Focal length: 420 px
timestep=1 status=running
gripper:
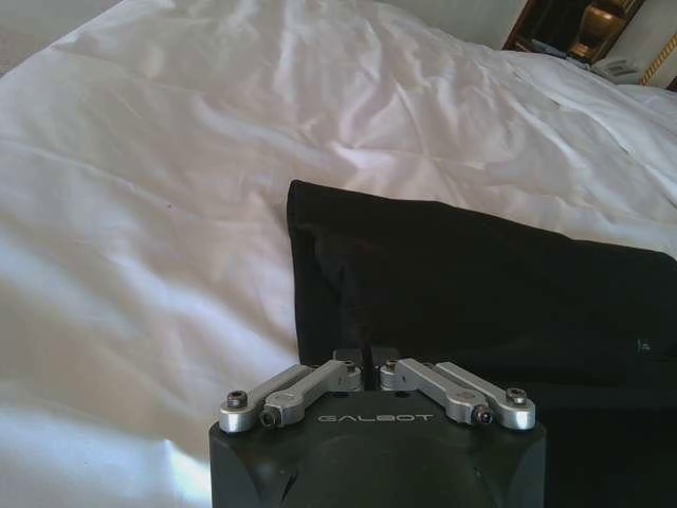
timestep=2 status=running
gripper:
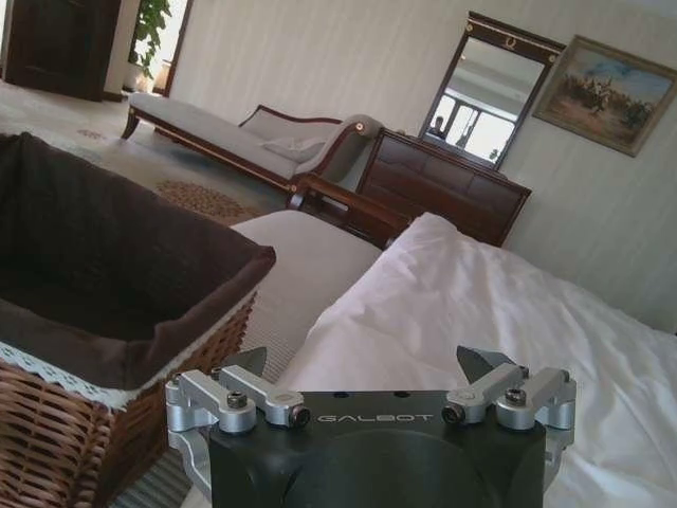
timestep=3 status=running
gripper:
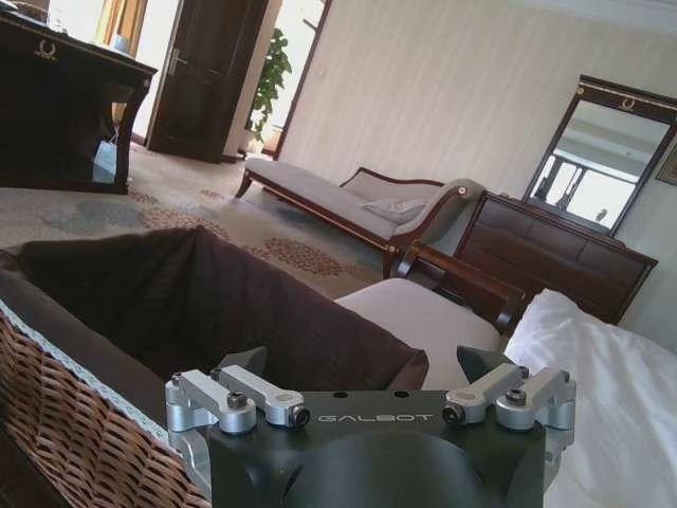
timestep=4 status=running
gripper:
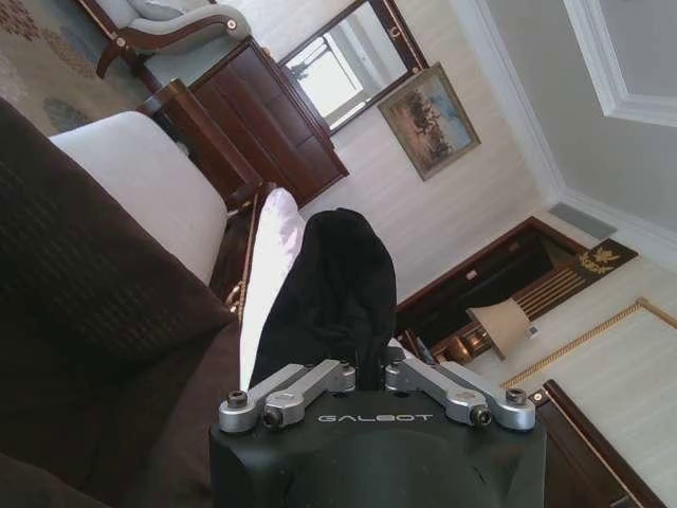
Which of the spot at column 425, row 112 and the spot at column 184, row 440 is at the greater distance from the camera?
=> The spot at column 425, row 112.
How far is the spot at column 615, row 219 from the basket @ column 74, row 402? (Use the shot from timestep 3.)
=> 349.0 cm.
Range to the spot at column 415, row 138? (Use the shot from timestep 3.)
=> 365.5 cm.
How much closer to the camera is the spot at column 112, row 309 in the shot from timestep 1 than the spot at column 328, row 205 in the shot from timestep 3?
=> 307.2 cm.
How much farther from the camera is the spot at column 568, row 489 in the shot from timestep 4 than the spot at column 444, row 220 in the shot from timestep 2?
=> 59.1 cm.
